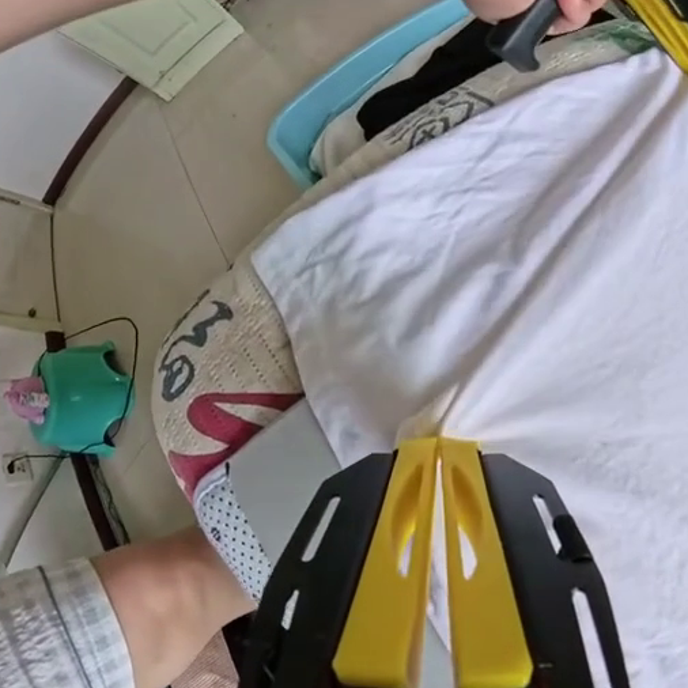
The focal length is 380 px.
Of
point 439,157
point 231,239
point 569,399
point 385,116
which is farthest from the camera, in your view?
point 231,239

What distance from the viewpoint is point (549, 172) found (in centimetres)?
16.9

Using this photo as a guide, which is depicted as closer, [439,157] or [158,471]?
[439,157]

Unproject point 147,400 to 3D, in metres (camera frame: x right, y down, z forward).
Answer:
(-0.591, 0.133, 1.096)

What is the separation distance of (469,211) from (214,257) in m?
0.968

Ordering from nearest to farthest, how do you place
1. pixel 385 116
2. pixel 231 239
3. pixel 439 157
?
1. pixel 439 157
2. pixel 385 116
3. pixel 231 239

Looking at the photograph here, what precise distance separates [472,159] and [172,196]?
1269 mm

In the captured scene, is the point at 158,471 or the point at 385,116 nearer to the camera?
the point at 385,116

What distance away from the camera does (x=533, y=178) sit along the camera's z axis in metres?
0.173

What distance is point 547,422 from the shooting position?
0.466 feet

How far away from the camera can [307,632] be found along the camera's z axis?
0.186 feet

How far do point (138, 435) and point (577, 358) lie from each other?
4.012ft

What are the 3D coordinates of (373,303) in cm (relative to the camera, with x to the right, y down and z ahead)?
(1.4, -2.0, 19.6)

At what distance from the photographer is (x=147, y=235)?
4.067ft

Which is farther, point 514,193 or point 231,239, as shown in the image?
point 231,239

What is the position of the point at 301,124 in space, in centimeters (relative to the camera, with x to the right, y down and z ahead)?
(-9.6, -40.9, 68.6)

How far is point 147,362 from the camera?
3.657 feet

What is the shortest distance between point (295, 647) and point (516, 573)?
0.046 metres

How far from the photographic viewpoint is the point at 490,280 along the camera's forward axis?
16.6 centimetres

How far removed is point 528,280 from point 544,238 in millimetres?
22

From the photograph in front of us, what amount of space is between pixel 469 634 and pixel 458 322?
135 mm

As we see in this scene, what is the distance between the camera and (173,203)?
1203mm

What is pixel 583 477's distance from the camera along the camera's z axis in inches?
5.07
